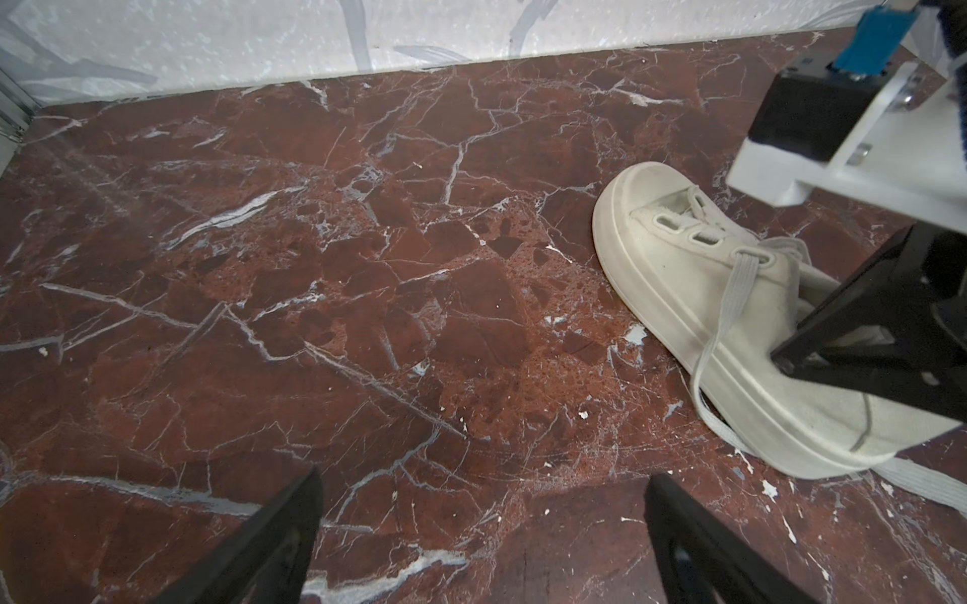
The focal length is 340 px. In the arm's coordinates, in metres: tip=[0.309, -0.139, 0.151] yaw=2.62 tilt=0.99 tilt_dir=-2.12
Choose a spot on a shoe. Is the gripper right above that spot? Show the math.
Shoe: at (695, 292)
Going straight down, the gripper lands at: (469, 505)
Offset right in the image: about 0.154 m
Offset up in the image: about 0.116 m
Image right, in the arm's axes = (cos(yaw), sin(yaw)) = (cos(2.62), sin(2.62)) = (-0.867, 0.498)
Image up, in the arm's axes = (-sin(yaw), cos(yaw)) = (-0.498, -0.867)
Move = offset right * image right + offset up * image up = 0.154 * (-0.867, 0.498) + 0.116 * (-0.498, -0.867) = (-0.191, -0.024) m
Goal = tip + move = (0.309, -0.139) + (-0.191, -0.024) = (0.118, -0.163) m
Distance to move = sqrt((-0.191)^2 + (-0.024)^2) = 0.193 m
Lined up (within 0.02 m)? 0.193 >= 0.02, so no
